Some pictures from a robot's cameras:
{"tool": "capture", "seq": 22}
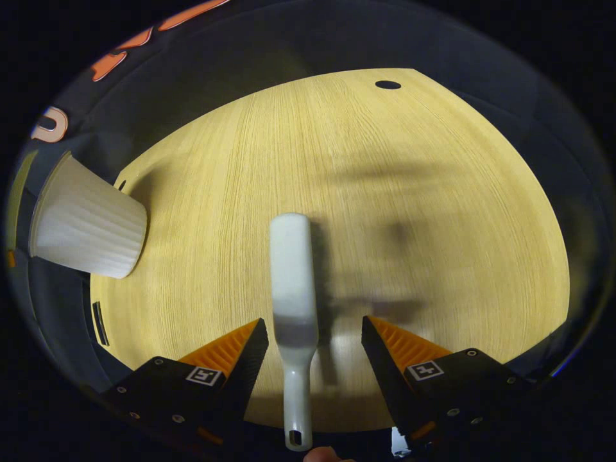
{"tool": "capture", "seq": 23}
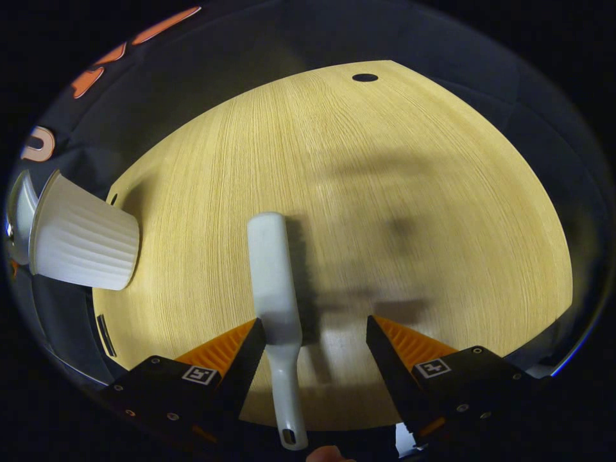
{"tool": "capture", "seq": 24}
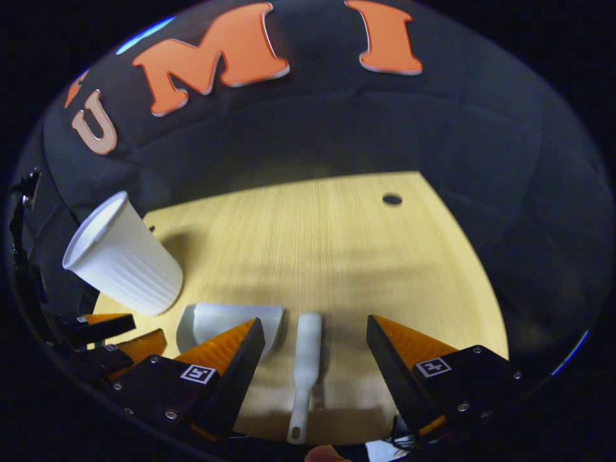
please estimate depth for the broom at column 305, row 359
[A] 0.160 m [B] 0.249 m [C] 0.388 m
[B]
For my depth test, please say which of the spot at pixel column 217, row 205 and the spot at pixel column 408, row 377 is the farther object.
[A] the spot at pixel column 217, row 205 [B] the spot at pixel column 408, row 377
[A]
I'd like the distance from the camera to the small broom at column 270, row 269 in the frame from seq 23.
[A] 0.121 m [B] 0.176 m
[B]
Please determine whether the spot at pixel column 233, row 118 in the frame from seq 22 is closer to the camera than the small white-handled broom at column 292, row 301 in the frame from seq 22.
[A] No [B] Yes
[A]
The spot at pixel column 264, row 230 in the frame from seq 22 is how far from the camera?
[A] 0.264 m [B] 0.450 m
[A]
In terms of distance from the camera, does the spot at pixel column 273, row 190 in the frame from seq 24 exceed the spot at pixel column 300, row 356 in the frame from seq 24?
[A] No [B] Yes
[B]
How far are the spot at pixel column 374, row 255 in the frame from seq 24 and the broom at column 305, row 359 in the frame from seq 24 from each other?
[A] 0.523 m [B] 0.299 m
[B]
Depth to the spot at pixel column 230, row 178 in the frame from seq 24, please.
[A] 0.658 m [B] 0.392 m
[A]
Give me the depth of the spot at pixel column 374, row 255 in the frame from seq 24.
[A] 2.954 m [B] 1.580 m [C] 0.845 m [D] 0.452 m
[D]
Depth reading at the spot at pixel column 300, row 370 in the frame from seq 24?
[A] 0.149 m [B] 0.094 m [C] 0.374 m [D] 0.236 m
[D]
